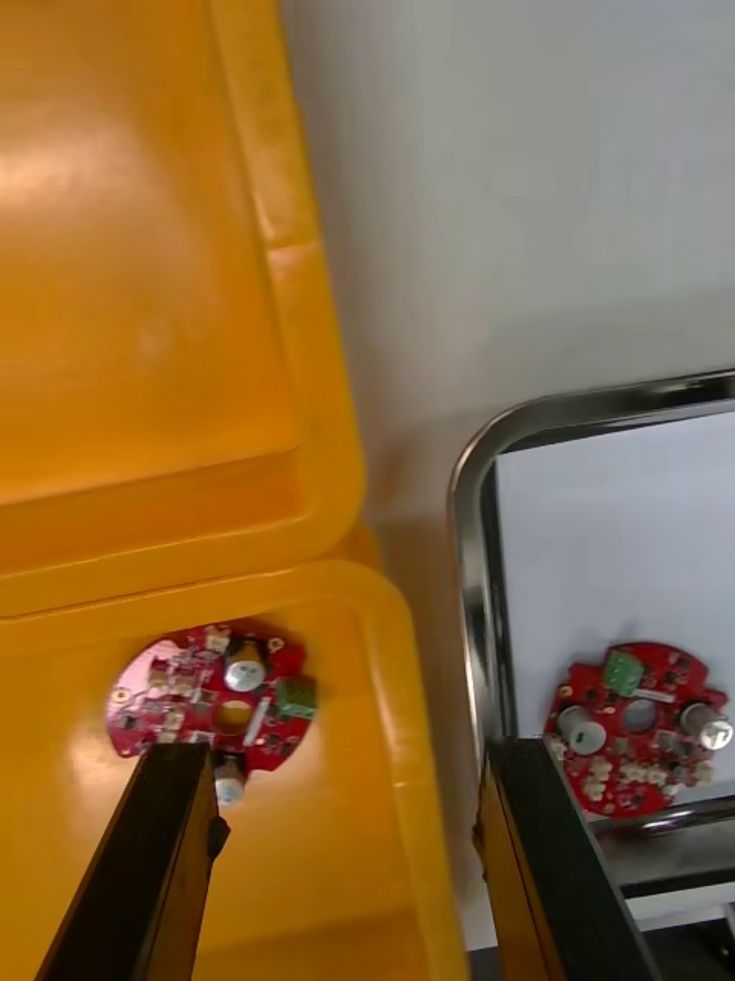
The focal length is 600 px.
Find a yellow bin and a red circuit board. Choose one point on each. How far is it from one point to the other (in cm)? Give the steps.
Yellow bin: pixel (175, 396), depth ≈ 23.7 cm
Red circuit board: pixel (182, 685), depth ≈ 25.8 cm
Gap across the image ≈ 12.2 cm
Depth gap = 25.8 - 23.7 = 2.1 cm
Straight-line distance = √(gap across the image² + depth gap²) = √(12.2² + 2.1²) = 12.4 cm
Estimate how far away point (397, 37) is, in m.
0.208
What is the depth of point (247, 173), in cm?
15.7
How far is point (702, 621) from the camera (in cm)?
28.1
